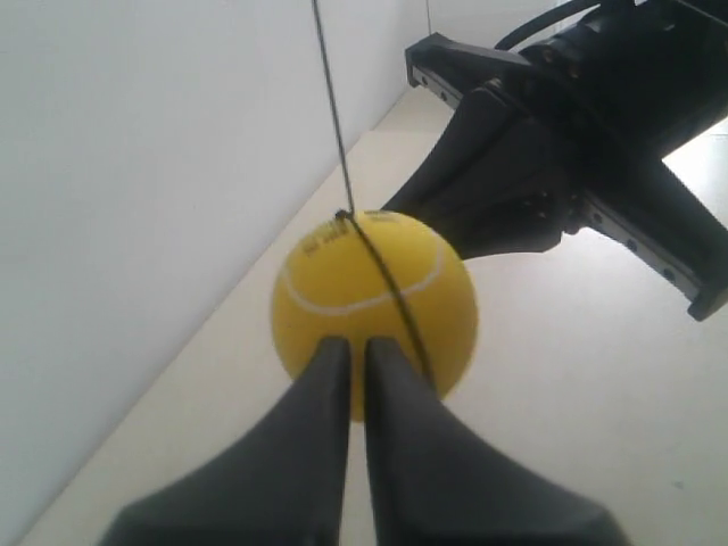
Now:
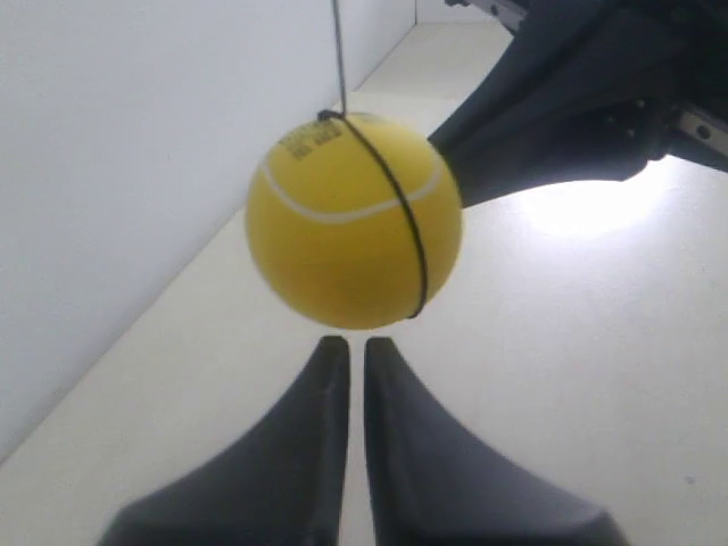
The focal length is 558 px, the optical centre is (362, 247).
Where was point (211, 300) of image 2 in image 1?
[242, 334]
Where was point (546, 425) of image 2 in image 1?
[547, 438]
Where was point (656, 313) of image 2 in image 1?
[654, 330]
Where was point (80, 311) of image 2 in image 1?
[128, 348]
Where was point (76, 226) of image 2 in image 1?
[123, 274]
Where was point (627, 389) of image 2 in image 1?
[623, 402]
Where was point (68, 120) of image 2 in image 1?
[114, 183]
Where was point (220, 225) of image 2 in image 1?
[249, 264]
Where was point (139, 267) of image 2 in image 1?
[178, 307]
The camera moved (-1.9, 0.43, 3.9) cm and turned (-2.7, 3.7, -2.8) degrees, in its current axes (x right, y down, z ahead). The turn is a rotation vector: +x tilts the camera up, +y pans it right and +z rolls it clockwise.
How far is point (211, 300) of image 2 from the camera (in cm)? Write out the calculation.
Match in image 1: (242, 334)
Lens distortion: small
Without the rotation = (242, 334) rotated by (2.7, -3.7, 2.8) degrees = (201, 302)
Parallax in x = 201 − 211 = -10 px
Pixels from centre = 201 − 362 = -161 px
Depth = (focal length × move right − pixels from centre × move ahead) / parallax = (558 × (-1.9) − (-161) × 3.9) / (-10) = (-1060.2 − (-627.9)) / (-10) = -432.3 / (-10) = 43.2 cm
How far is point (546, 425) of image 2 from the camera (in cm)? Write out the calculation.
Match in image 1: (547, 438)
Lens distortion: small
Without the rotation = (547, 438) rotated by (2.7, -3.7, 2.8) degrees = (497, 413)
Parallax in x = 497 − 546 = -49 px
Pixels from centre = 497 − 362 = 135 px
Depth = (focal length × move right − pixels from centre × move ahead) / parallax = (558 × (-1.9) − 135 × 3.9) / (-49) = (-1060.2 − 526.5) / (-49) = -1586.7 / (-49) = 32.4 cm
